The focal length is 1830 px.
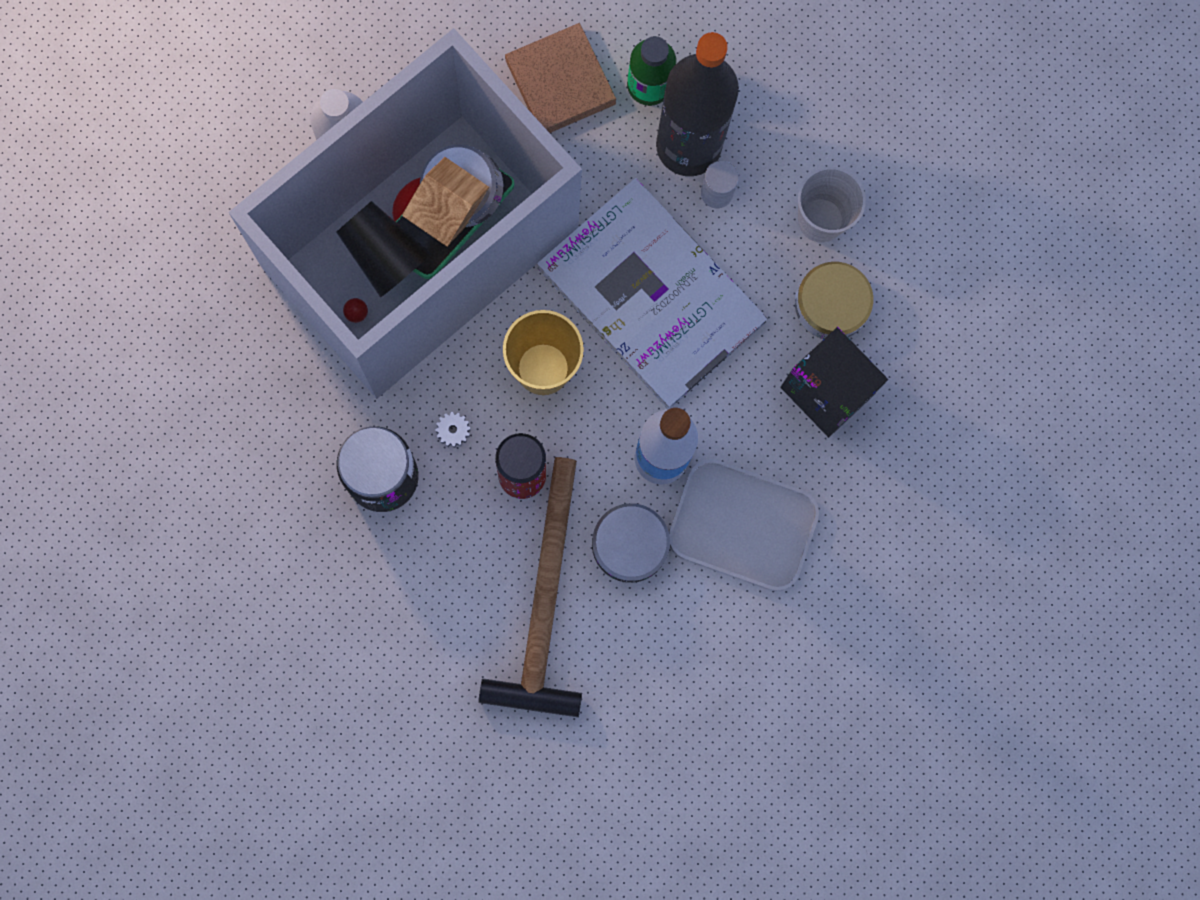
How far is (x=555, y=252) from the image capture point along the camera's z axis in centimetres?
205.5

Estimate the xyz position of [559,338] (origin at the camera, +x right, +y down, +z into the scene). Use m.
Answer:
(-0.045, -0.123, 2.019)

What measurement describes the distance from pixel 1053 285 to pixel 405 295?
2.420ft

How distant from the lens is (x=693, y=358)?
2.04 meters

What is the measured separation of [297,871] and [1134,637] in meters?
0.95

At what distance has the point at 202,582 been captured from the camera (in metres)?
2.01

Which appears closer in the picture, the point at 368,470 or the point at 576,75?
the point at 368,470

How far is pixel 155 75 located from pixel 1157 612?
1.28 metres

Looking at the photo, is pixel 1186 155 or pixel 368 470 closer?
pixel 368 470

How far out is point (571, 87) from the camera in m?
2.08

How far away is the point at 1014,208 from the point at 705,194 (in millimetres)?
359

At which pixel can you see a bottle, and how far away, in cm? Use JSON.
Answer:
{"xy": [650, 70], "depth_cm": 201.9}

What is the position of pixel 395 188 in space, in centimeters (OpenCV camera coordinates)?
(-23.3, -29.7, 207.9)

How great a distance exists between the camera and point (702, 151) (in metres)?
2.01

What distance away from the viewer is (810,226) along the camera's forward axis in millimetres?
2014

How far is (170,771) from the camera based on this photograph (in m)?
1.97

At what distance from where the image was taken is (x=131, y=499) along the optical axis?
2018 millimetres
